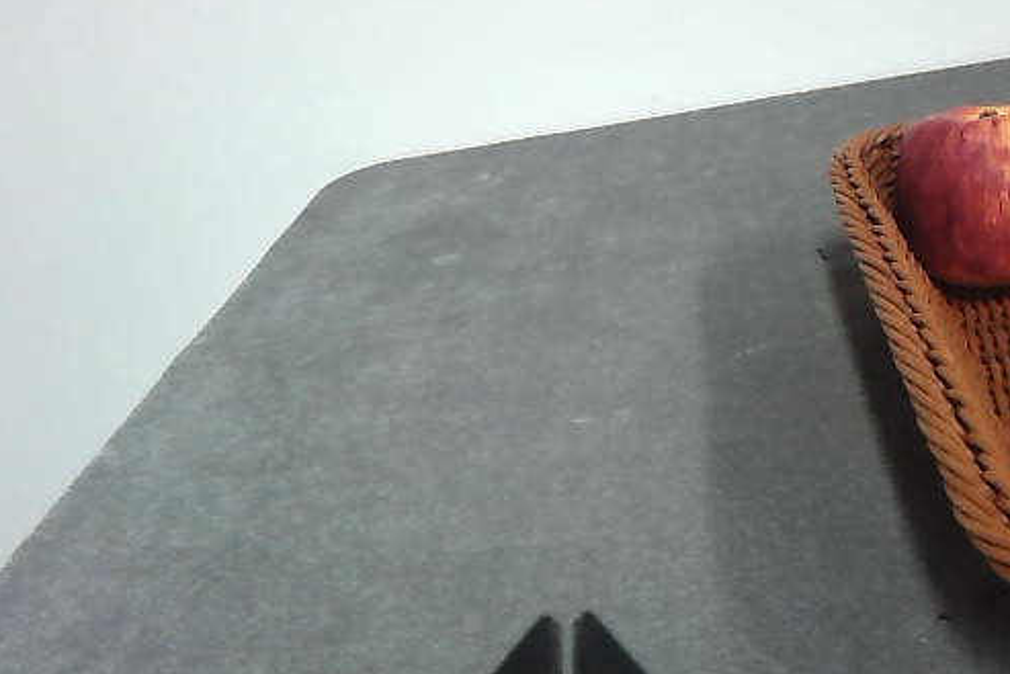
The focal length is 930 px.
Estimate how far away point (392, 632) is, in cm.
29.8
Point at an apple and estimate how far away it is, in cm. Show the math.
Location: (992, 187)
Edges: (987, 107), (1000, 283)
Span in pixels = √((1000 − 987)² + (283 − 107)²) = 176 px
Physical span ≈ 6.6 cm
Distance = focal length × physical span / span in pixels = 930 × 6.6 / 176 = 34.9 cm
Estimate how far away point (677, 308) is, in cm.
44.3
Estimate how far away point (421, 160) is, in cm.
74.9
